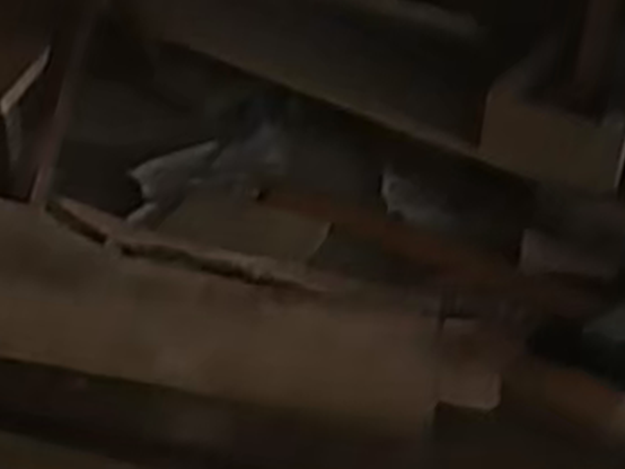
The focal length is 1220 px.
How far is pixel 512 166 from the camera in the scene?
4.256 ft

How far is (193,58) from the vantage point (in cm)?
142.6

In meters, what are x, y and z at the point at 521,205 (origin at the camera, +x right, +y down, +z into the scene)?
(0.218, -0.030, 1.266)

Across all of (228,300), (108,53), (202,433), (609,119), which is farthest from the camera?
(108,53)

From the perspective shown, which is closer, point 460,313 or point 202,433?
point 202,433

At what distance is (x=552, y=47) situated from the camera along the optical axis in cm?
137.0

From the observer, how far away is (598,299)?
1169mm

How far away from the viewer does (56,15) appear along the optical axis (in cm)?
125.5

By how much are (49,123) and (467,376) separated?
483 millimetres

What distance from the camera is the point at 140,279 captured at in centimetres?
104.0

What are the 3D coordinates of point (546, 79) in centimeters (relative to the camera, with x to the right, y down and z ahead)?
(26.5, -17.5, 136.7)

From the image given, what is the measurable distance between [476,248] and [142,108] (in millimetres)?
441

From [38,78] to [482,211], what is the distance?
1.557 ft

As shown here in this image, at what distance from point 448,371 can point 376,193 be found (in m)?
0.270

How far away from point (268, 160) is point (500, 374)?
0.415 meters

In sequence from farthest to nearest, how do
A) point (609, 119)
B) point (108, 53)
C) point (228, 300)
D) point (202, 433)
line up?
point (108, 53)
point (609, 119)
point (228, 300)
point (202, 433)

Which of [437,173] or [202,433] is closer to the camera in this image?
[202,433]

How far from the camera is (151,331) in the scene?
1.002 m

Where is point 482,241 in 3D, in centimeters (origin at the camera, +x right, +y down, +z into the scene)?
(17.9, 0.8, 128.1)

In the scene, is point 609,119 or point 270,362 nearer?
point 270,362

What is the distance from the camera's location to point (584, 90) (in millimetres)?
1288

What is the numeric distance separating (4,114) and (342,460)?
41.6 cm

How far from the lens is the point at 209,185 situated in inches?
51.14
